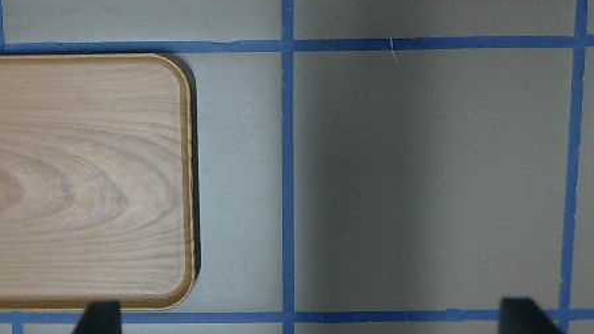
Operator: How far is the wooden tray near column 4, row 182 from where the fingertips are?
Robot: Something like 44.1 centimeters.
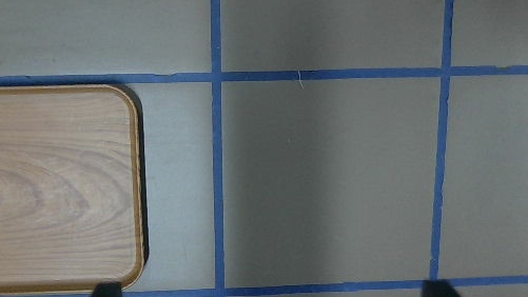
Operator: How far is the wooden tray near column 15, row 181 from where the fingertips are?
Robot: Something like 42.7 centimeters.
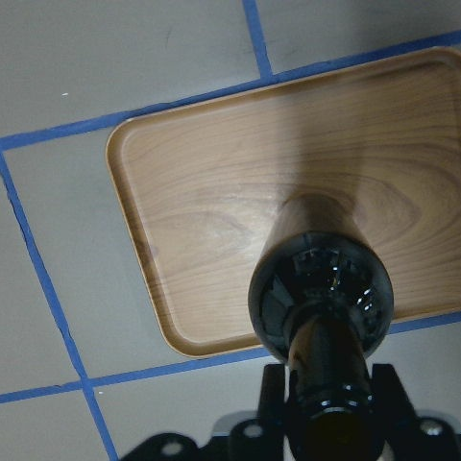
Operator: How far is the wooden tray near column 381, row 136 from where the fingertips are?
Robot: Something like 25.7 centimeters.
